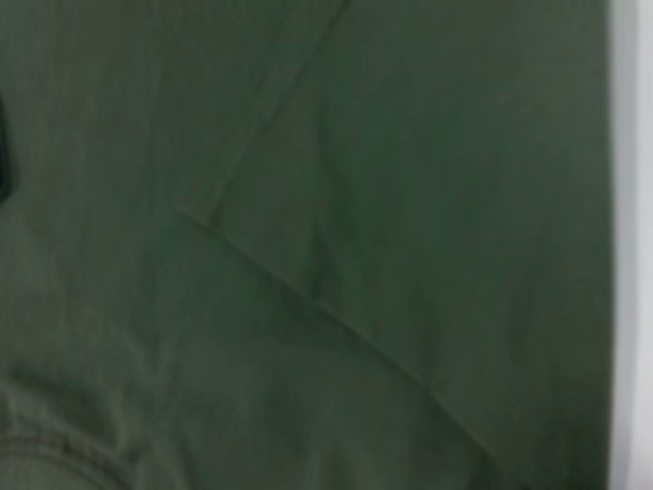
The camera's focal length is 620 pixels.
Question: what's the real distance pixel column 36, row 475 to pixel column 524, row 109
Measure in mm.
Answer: Approximately 279 millimetres

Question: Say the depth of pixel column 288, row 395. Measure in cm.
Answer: Approximately 24.7 centimetres

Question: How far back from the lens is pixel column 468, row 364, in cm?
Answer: Approximately 21.6 centimetres

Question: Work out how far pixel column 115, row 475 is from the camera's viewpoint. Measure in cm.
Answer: Approximately 28.1 centimetres

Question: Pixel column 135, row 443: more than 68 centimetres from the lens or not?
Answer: No

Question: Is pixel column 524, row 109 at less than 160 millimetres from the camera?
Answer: No

